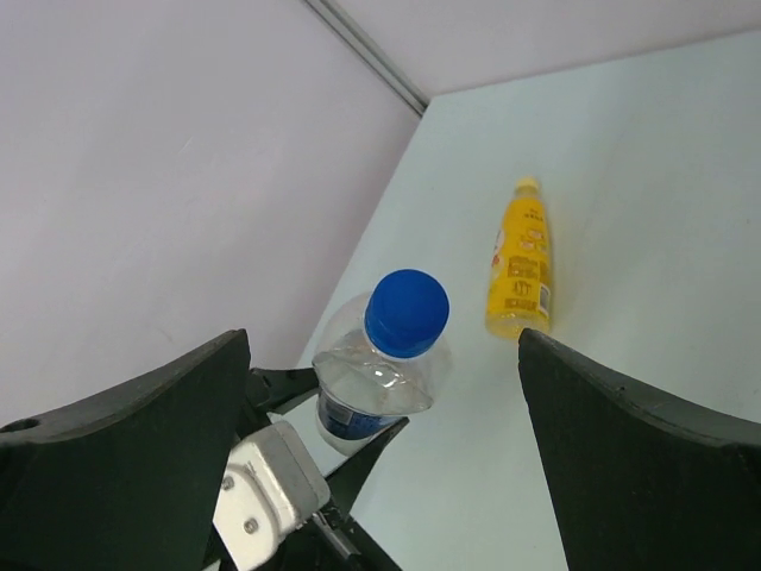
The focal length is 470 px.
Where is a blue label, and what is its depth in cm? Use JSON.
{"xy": [345, 422], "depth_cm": 27.3}
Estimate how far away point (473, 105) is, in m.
0.807
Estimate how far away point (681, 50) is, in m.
0.553
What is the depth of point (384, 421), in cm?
26.3
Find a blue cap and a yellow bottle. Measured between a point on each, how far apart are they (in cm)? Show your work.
Blue cap: at (408, 306), depth ≈ 17.2 cm
Yellow bottle: at (521, 262), depth ≈ 51.4 cm
Offset across the image ≈ 14.6 cm
Depth offset = 51.4 - 17.2 = 34.2 cm
Straight-line distance = sqrt(offset across the image^2 + depth offset^2) = sqrt(14.6^2 + 34.2^2) = 37.2 cm
